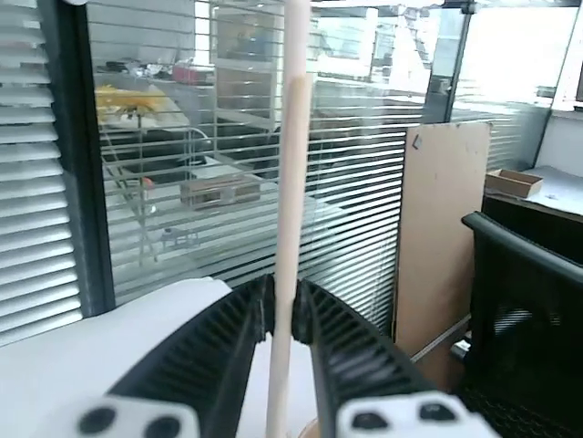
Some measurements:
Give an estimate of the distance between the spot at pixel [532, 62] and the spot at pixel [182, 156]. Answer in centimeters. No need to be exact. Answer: 133 cm
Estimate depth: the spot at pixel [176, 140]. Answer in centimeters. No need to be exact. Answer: 66 cm
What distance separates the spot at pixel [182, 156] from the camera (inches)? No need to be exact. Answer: 27 in
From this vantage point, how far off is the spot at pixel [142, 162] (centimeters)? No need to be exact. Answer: 63 cm
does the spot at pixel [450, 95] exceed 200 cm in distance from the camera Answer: nope
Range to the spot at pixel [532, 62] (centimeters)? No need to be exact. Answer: 143 cm
